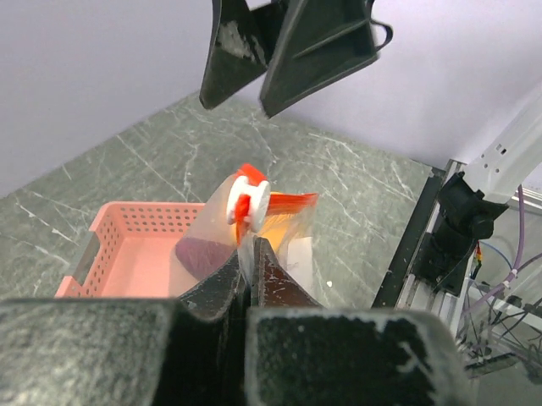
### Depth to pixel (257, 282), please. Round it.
0.09 metres, roughly.

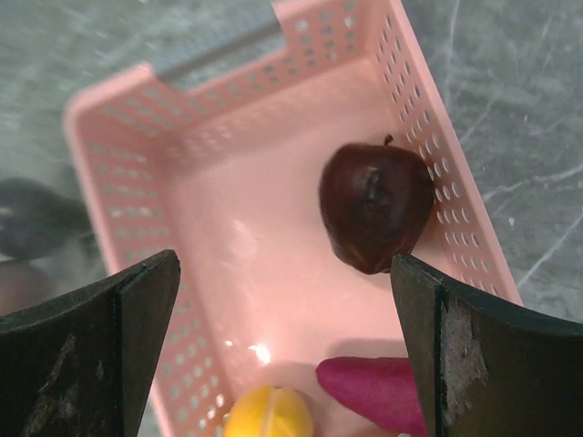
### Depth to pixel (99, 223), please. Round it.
0.21 metres, roughly.

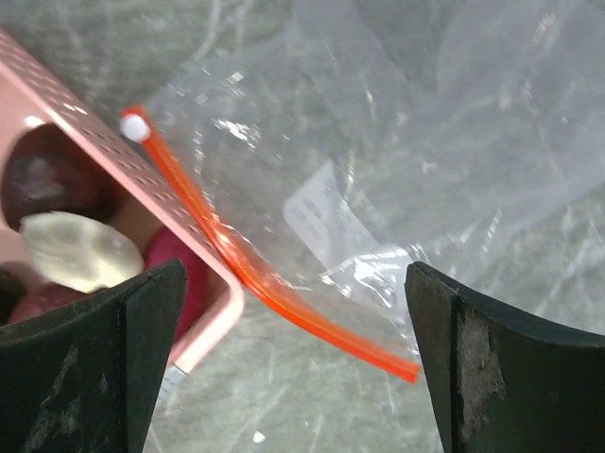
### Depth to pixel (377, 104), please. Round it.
0.28 metres, roughly.

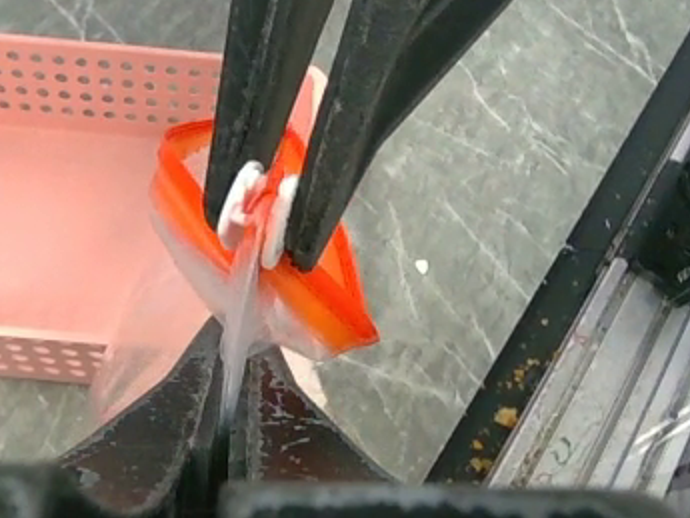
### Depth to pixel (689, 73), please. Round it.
0.69 metres, roughly.

